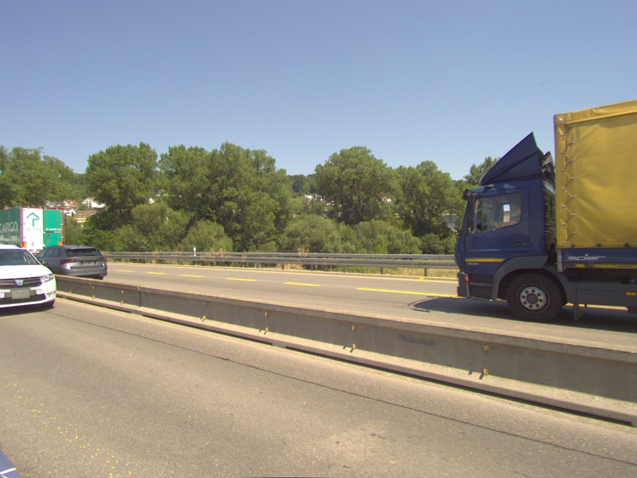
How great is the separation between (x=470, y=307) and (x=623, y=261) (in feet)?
9.29

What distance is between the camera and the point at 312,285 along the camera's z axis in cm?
1326

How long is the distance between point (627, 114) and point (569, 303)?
3.08 m

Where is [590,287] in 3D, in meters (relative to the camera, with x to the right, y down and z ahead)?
(4.99, 0.87, 7.70)

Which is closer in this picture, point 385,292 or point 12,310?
point 12,310

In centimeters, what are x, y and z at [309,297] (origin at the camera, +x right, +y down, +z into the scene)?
(-26, 149, 1037)

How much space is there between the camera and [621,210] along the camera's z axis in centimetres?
657

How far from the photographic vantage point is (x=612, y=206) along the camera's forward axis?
6629 millimetres

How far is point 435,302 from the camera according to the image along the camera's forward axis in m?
9.24

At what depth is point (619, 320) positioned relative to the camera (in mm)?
7350

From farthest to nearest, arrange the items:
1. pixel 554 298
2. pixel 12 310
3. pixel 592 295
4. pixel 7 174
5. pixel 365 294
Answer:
1. pixel 7 174
2. pixel 365 294
3. pixel 12 310
4. pixel 592 295
5. pixel 554 298

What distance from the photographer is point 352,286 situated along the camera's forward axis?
42.9 feet

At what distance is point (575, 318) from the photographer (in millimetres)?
7340

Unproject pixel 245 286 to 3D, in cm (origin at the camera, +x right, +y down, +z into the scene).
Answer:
(-239, 149, 1284)

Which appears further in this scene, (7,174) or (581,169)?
(7,174)

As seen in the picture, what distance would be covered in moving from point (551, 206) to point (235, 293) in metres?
7.70

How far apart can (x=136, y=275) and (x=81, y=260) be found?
5343 mm

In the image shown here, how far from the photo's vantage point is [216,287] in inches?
501

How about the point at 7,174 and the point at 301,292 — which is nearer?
the point at 301,292

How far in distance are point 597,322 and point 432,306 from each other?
2.90 metres

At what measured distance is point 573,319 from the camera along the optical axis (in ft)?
23.9

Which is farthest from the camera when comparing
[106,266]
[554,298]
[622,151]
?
[106,266]

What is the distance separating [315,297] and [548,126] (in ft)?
20.0
